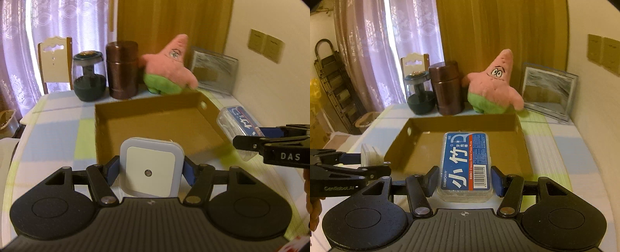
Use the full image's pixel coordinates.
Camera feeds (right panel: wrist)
**Question:** I'd like to know how much farther the pink star plush located at x=494, y=85 is than the spot at pixel x=531, y=152 from where the camera is.
a. 1.8 centimeters
b. 7.8 centimeters
c. 2.9 centimeters
d. 4.8 centimeters
**Answer:** b

**Question:** What's the camera depth reading for the spot at pixel x=435, y=35?
a. 194.1 centimeters
b. 116.8 centimeters
**Answer:** b

**Question:** How much deeper does the spot at pixel x=457, y=170 sit in the image than the spot at pixel x=395, y=186?
a. 4.6 centimeters
b. 2.1 centimeters
c. 10.0 centimeters
d. 1.0 centimeters
**Answer:** a

**Question:** Guess how far the spot at pixel x=477, y=94 is from the lens.
a. 46.8 centimeters
b. 96.4 centimeters
**Answer:** a

